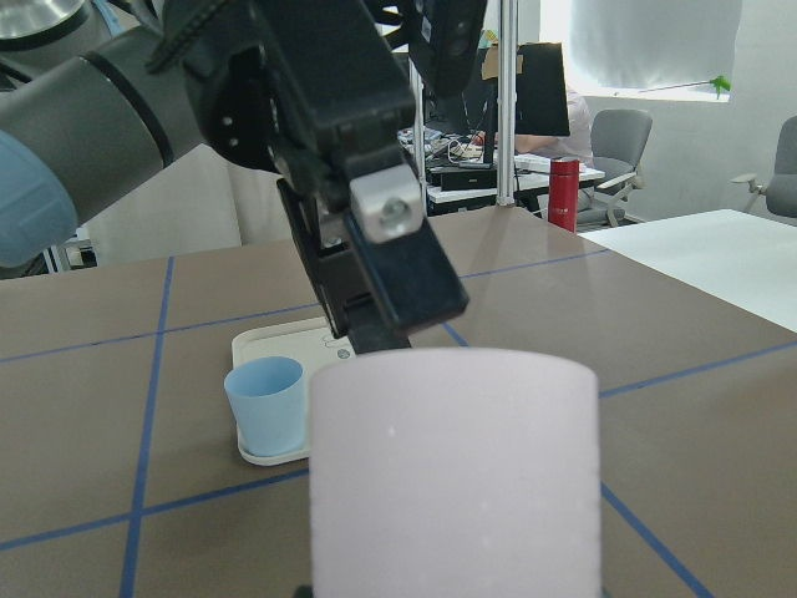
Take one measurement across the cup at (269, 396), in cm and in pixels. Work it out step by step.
True size ≈ 9.7 cm
Endpoints: (257, 358), (287, 451)
Size in the image = √((287 - 257)² + (451 - 358)²) = 98 px
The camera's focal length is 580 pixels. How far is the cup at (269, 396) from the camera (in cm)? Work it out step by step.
Distance from the camera = focal length × true size / size in the image = 580 × 9.7 / 98 = 57.4 cm
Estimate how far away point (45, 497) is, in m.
0.546
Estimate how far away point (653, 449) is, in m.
0.553
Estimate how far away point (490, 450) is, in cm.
10.6
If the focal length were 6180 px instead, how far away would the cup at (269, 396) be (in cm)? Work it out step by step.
Distance from the camera = focal length × true size / size in the image = 6180 × 9.7 / 98 = 611.7 cm
